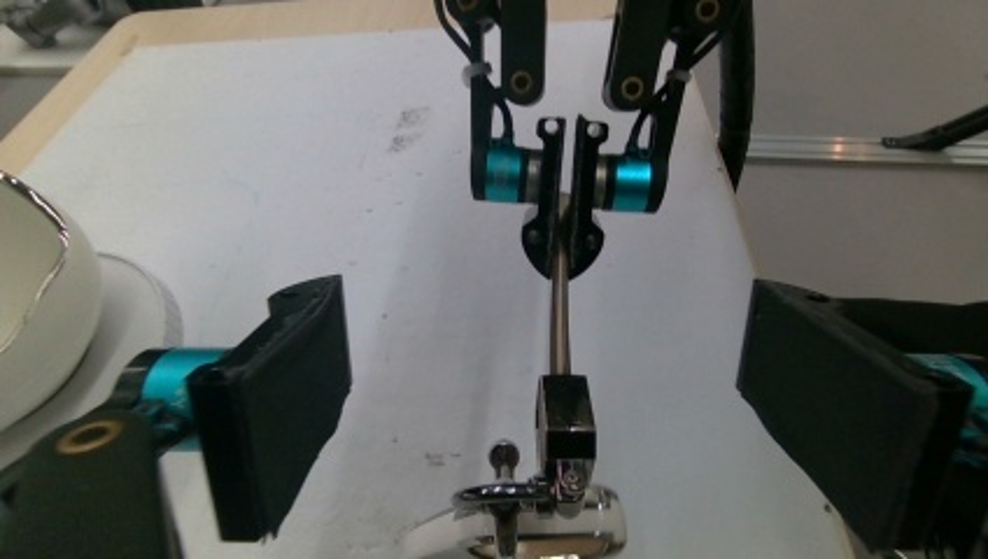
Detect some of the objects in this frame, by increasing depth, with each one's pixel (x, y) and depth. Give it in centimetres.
white bowl: [8, 241], 24.7 cm
white plate: [138, 315], 27.1 cm

